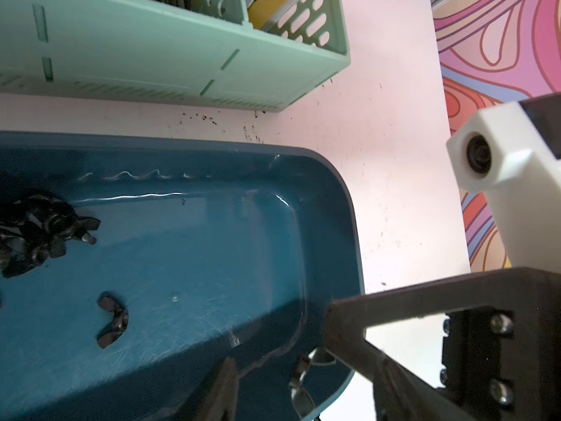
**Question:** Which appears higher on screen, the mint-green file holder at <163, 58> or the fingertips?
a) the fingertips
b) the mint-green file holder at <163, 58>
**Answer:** b)

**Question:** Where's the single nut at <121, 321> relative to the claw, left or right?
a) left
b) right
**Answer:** a)

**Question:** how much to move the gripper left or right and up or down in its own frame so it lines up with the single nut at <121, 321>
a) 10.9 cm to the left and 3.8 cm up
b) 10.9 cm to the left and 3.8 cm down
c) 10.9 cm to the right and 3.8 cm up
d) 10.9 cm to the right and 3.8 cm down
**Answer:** b)

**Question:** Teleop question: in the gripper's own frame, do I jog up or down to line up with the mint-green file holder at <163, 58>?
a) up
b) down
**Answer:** a)

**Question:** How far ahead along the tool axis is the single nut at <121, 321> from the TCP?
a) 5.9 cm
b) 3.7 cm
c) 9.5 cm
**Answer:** a)

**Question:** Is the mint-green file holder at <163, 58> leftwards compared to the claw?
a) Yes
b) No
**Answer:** a)

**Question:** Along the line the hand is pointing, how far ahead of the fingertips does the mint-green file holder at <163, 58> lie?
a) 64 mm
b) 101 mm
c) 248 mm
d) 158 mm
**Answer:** b)

